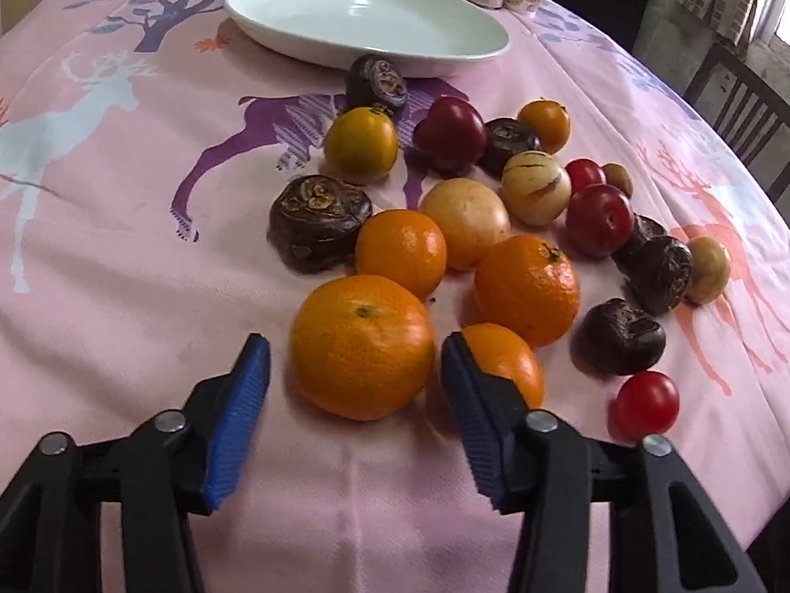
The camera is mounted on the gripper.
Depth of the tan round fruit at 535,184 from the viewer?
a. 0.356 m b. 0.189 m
b
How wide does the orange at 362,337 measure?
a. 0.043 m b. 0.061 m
a
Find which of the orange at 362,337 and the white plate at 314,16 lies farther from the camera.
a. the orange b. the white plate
b
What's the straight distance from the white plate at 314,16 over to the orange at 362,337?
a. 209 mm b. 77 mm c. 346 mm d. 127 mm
c
